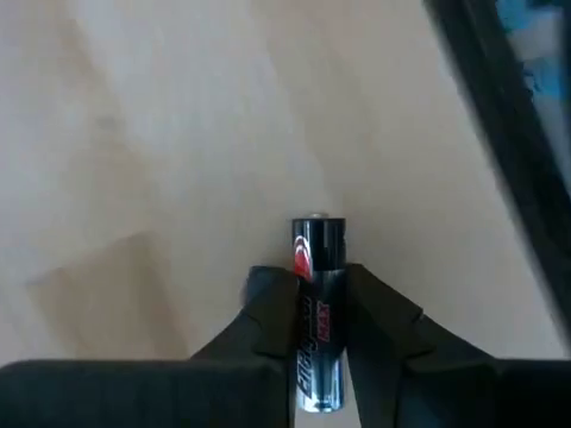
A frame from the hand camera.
Query: Could you check if the black battery at pixel (317, 296) is closer to the camera than 0.05 m? Return a boolean.
Result: False
Query: Could you check if pixel (149, 312) is closer to the camera than 0.23 m? Return a boolean.
Result: True
Query: Could you check if pixel (455, 26) is closer to the camera than 0.08 m? Return a boolean.
Result: False
Query: Could you check if pixel (243, 45) is closer to the camera than 0.07 m? Return a boolean.
Result: False
